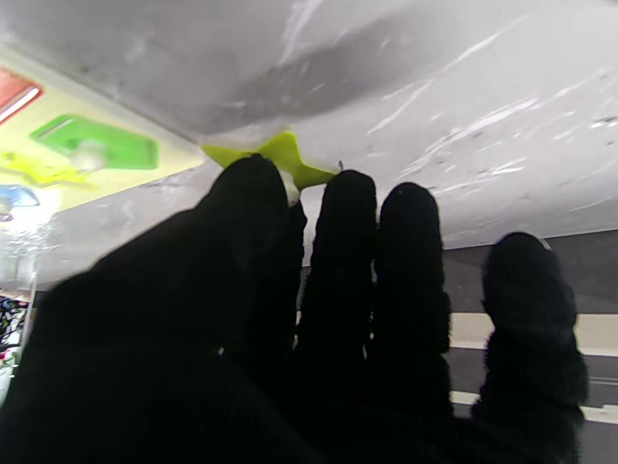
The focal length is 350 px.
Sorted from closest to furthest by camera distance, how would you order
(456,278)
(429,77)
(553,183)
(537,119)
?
(429,77) → (537,119) → (553,183) → (456,278)

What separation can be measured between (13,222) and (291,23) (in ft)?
0.924

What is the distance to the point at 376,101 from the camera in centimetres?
13.6

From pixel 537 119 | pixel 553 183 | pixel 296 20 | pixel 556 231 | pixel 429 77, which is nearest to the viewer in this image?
pixel 296 20

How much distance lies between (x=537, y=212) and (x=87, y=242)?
0.405 metres

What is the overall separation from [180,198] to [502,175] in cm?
20.3

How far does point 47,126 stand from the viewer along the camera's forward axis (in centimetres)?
13.7

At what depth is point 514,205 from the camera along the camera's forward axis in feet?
0.882

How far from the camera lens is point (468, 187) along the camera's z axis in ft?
0.755

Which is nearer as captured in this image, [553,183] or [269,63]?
[269,63]

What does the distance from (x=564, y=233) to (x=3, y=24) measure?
433 mm

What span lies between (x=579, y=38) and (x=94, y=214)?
0.289 meters

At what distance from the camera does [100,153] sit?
0.519ft

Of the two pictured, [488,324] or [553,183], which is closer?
[553,183]

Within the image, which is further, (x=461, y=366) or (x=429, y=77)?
(x=461, y=366)

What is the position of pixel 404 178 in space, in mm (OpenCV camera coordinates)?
(57, -32, 211)

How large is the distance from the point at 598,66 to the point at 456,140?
2.22 inches

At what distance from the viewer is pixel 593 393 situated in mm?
340

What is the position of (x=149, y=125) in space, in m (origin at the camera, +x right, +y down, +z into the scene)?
(-0.066, -0.044, 0.143)

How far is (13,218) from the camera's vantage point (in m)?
0.253

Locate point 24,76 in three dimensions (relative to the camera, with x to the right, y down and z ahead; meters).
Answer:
(-0.094, -0.051, 0.110)

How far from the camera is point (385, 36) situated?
0.345 ft

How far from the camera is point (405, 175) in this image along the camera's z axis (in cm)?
20.7
